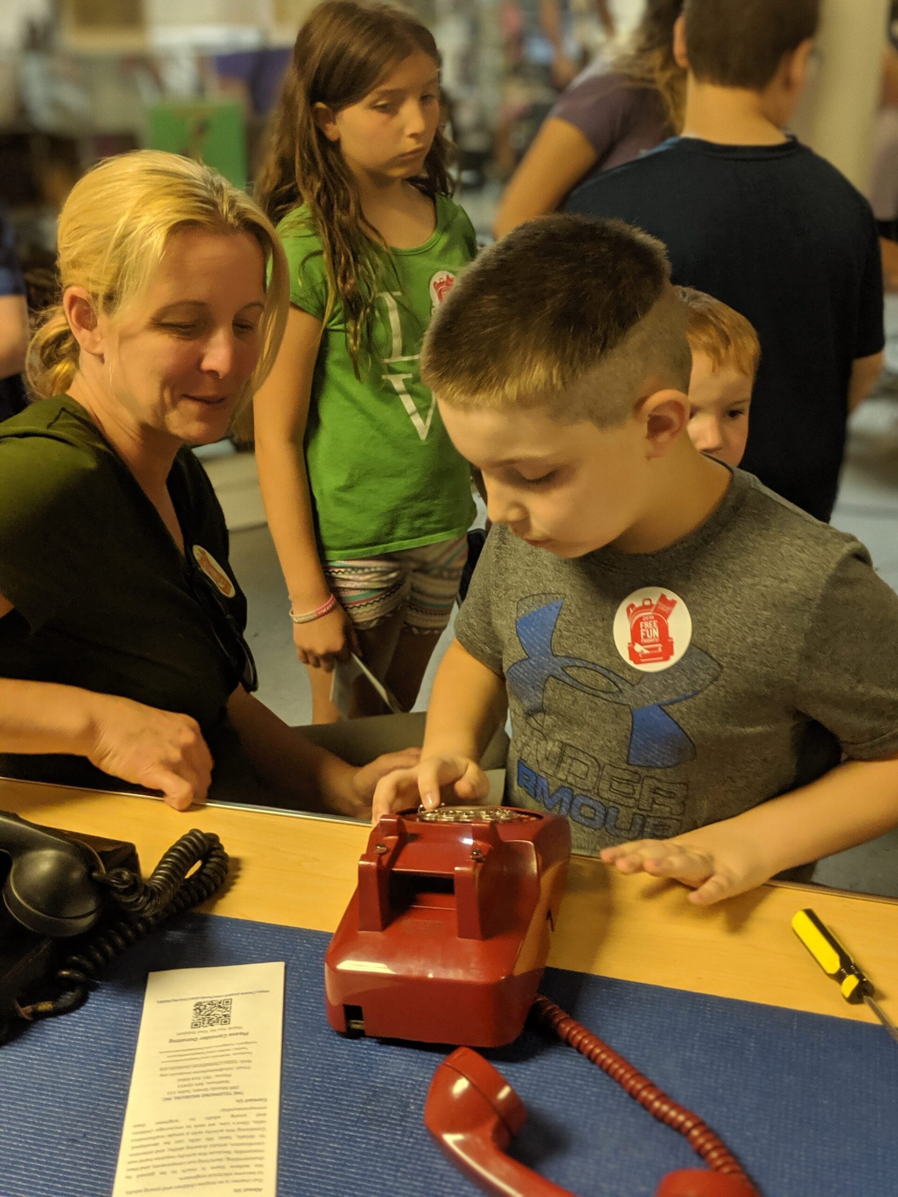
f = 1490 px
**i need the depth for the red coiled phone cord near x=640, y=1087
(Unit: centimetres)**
Around 98.8 centimetres

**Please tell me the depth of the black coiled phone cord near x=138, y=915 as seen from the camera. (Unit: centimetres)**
Around 113.3 centimetres

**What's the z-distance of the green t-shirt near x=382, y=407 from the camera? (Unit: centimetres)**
Around 157.1 centimetres

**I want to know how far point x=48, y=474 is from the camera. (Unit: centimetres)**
Around 130.1 centimetres

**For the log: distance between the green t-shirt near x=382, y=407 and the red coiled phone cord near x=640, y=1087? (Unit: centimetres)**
Around 81.0 centimetres

